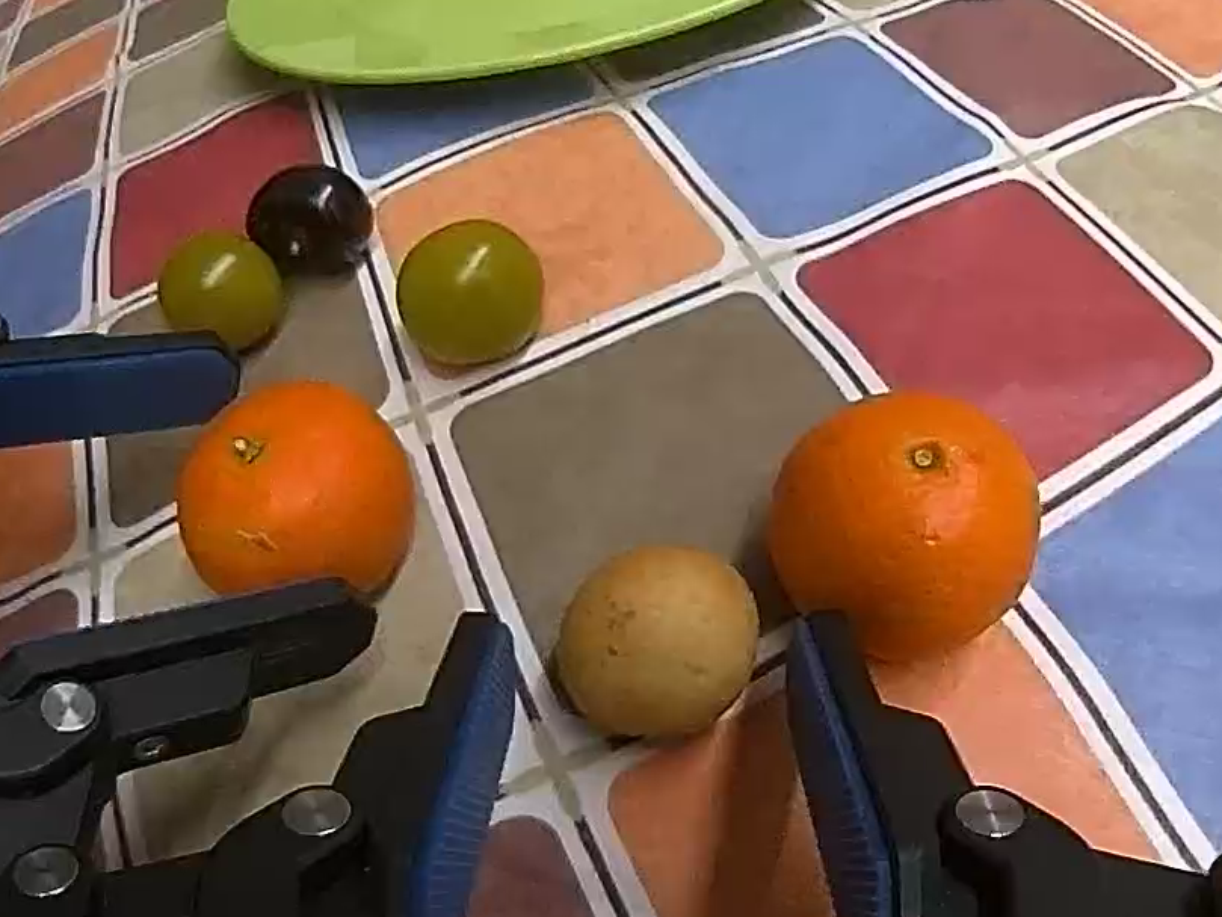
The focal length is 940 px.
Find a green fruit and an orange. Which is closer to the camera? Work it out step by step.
Green fruit: pixel (472, 281), depth ~ 17.1 cm
Orange: pixel (901, 506), depth ~ 11.9 cm
Comparison: 11.9 < 17.1
Answer: orange
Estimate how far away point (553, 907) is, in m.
0.12
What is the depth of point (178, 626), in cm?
10.6
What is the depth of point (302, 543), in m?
0.13
